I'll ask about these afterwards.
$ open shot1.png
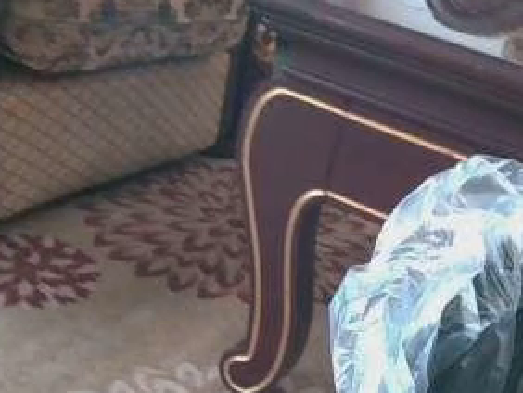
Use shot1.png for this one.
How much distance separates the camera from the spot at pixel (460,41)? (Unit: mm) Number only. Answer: 698
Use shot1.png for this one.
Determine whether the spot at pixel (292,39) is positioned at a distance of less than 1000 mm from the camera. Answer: yes
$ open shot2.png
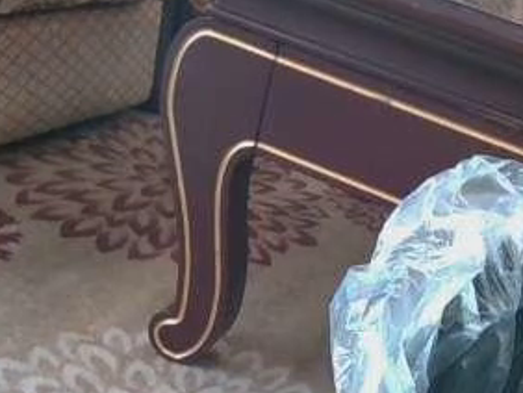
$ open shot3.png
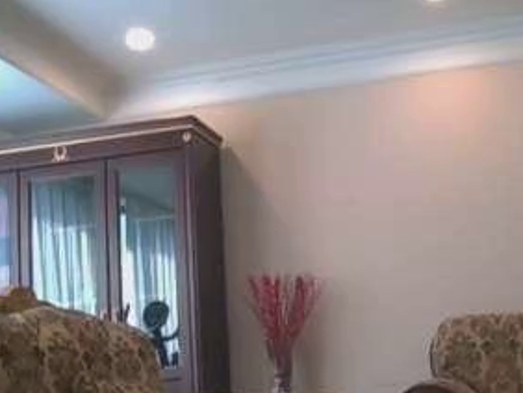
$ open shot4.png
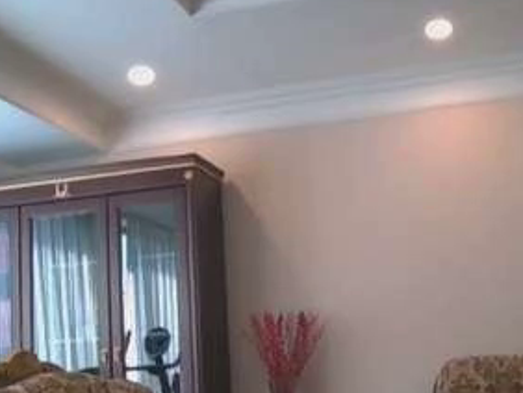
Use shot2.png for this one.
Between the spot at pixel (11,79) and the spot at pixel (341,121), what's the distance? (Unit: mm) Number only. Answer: 686
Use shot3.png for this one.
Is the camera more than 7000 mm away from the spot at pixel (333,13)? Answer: no
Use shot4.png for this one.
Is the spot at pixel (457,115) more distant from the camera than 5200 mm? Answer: no
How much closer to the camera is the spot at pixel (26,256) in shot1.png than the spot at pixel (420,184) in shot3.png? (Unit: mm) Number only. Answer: 2645
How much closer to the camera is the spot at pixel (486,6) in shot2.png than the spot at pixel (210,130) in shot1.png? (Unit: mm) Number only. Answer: 965
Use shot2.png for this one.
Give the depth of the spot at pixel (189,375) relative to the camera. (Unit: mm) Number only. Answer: 894
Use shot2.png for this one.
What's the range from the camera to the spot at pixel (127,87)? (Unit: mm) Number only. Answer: 1498
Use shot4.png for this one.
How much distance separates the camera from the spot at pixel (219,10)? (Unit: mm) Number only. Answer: 3261
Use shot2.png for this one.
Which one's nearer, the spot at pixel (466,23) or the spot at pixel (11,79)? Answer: spot at pixel (466,23)
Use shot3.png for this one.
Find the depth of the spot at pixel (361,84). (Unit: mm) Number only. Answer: 4050
